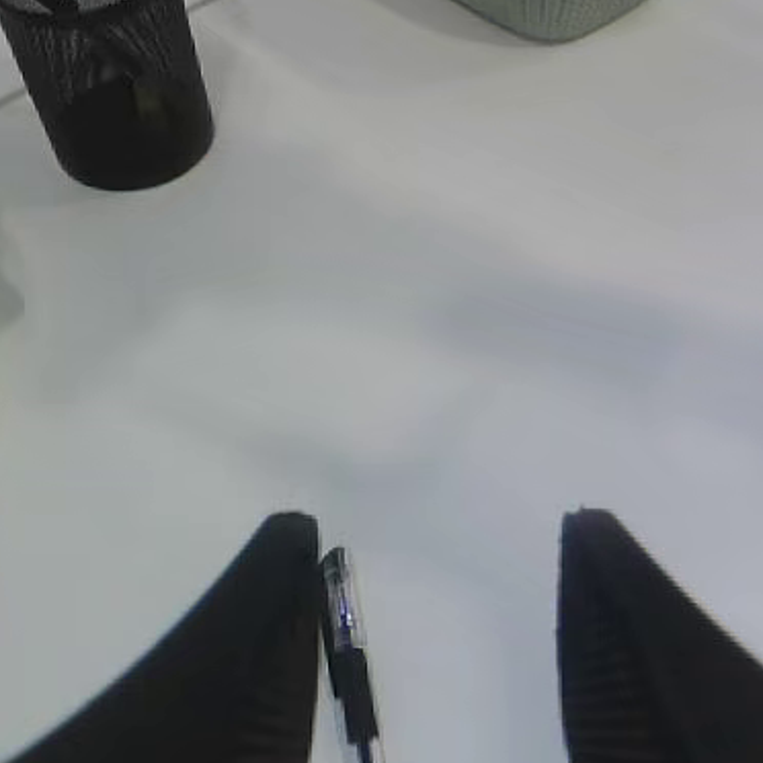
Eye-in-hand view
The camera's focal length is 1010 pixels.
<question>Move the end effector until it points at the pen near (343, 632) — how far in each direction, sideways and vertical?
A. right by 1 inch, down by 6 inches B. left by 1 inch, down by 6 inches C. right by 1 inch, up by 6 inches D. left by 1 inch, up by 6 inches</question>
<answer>B</answer>
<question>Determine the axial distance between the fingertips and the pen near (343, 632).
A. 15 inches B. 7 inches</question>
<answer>B</answer>
